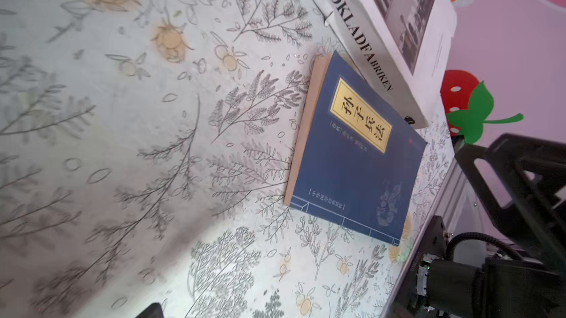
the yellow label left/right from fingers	7.1 centimeters to the right
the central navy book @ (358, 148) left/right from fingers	8.4 centimeters to the right
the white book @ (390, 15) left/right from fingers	11.6 centimeters to the right
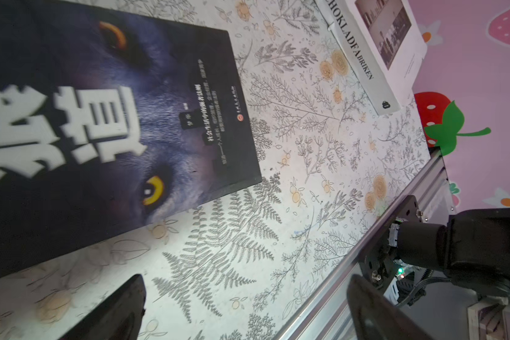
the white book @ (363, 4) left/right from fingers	17.5 centimeters to the right
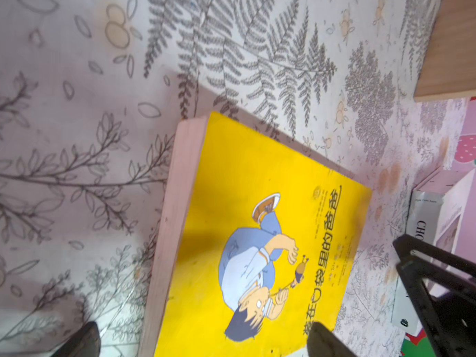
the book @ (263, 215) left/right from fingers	3.6 centimeters to the right
